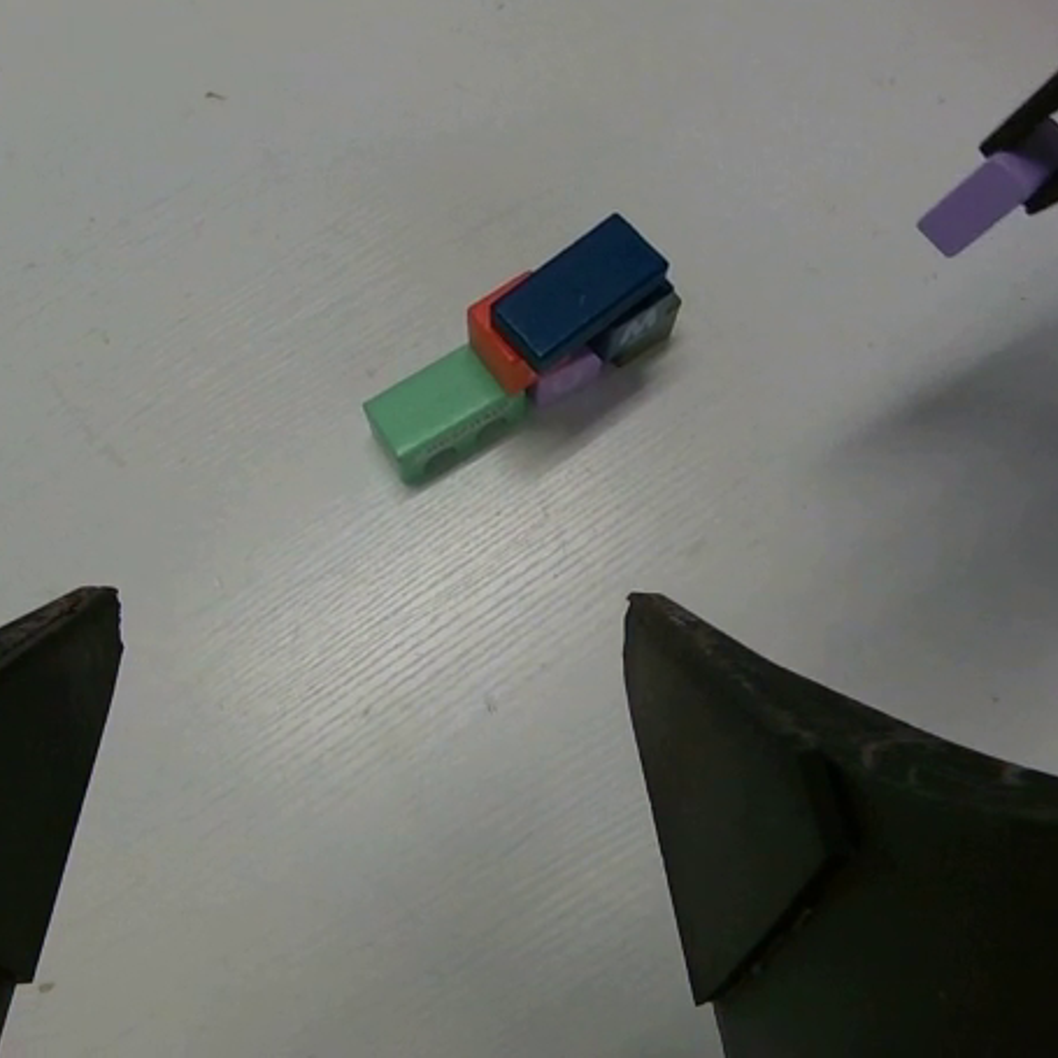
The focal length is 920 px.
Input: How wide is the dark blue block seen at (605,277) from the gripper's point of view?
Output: about 31 mm
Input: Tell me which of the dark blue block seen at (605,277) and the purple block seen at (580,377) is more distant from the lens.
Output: the purple block
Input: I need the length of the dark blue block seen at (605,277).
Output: about 62 mm
